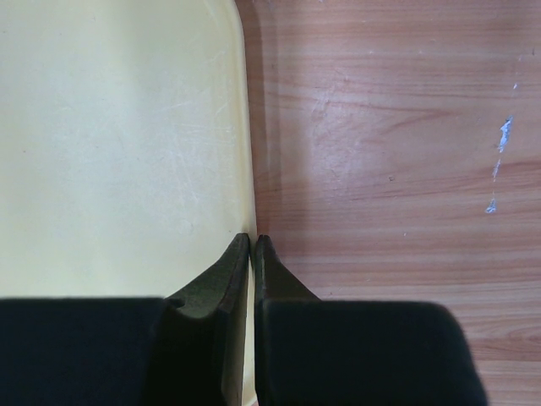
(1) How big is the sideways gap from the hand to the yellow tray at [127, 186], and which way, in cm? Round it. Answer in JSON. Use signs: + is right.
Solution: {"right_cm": -6}
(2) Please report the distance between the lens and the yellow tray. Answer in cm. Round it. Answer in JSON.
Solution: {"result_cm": 15}
